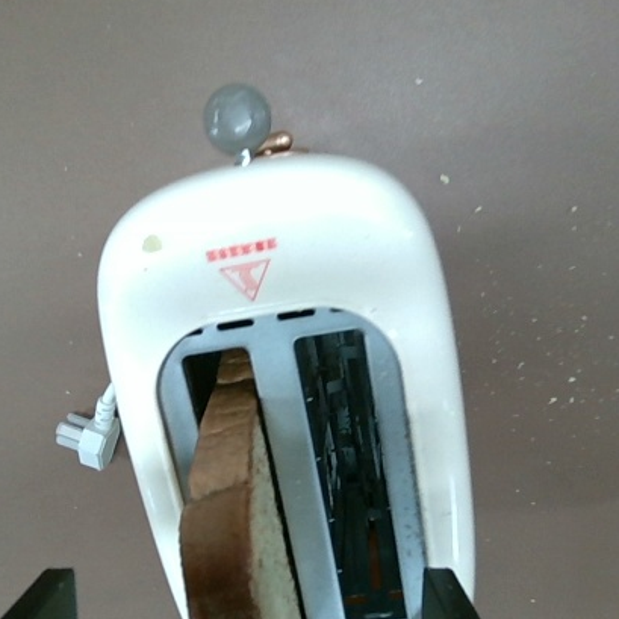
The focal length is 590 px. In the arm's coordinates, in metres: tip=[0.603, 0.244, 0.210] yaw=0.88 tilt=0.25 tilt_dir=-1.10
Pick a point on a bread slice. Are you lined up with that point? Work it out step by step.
Bread slice: at (241, 591)
Going straight down, the gripper lands at: (251, 580)
Error right in the picture ≈ -0.001 m
Error up in the picture ≈ 0.002 m
Picture right, in the arm's axes = (cos(yaw), sin(yaw)) = (cos(0.88), sin(0.88)) = (0.637, 0.771)
Picture up, in the arm's axes = (-sin(yaw), cos(yaw)) = (-0.771, 0.637)
Move = error right * picture right + error up * picture up = -0.001 * (0.637, 0.771) + 0.002 * (-0.771, 0.637) = (-0.002, 0.001) m
New position = tip + move = (0.603, 0.244) + (-0.002, 0.001) = (0.601, 0.245) m
Length of the move = sqrt((-0.002)^2 + 0.001^2) = 0.002 m
Lined up (within 0.02 m)? 0.002 < 0.02, so yes
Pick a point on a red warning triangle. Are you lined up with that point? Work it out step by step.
Red warning triangle: at (247, 276)
Going straight down, the gripper lands at: (251, 580)
Error right in the picture ≈ -0.007 m
Error up in the picture ≈ 0.075 m
Picture right, in the arm's axes = (cos(yaw), sin(yaw)) = (cos(0.88), sin(0.88)) = (0.637, 0.771)
Picture up, in the arm's axes = (-sin(yaw), cos(yaw)) = (-0.771, 0.637)
Move = error right * picture right + error up * picture up = -0.007 * (0.637, 0.771) + 0.075 * (-0.771, 0.637) = (-0.062, 0.042) m
New position = tip + move = (0.603, 0.244) + (-0.062, 0.042) = (0.541, 0.286) m
Length of the move = sqrt((-0.062)^2 + 0.042^2) = 0.075 m
Lined up (within 0.02 m)? 0.075 >= 0.02, so no
